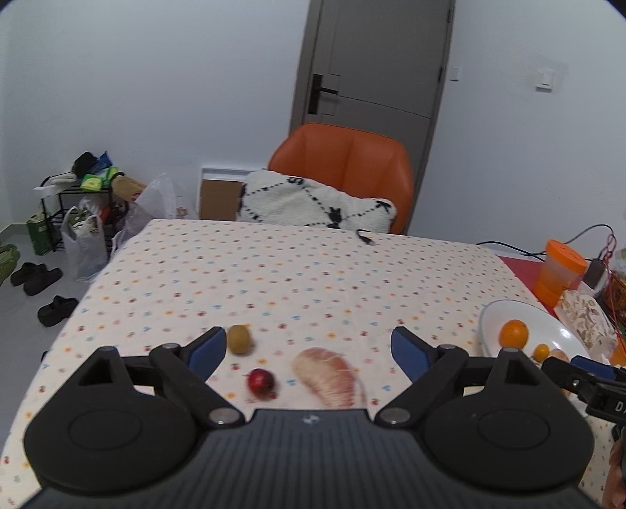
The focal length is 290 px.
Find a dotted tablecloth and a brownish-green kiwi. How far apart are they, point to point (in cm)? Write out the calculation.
Dotted tablecloth: pixel (313, 274), depth ≈ 39.3 cm
Brownish-green kiwi: pixel (239, 339), depth ≈ 25.1 cm
Difference across the image ≈ 8.6 cm
Depth difference = 39.3 − 25.1 = 14.2 cm
Total distance = √(difference across the image² + depth difference²) = √(8.6² + 14.2²) = 16.6 cm
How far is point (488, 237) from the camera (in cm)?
113.8
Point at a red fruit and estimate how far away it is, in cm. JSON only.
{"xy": [260, 383], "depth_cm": 21.4}
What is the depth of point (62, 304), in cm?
100.6
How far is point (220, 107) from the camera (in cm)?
138.2
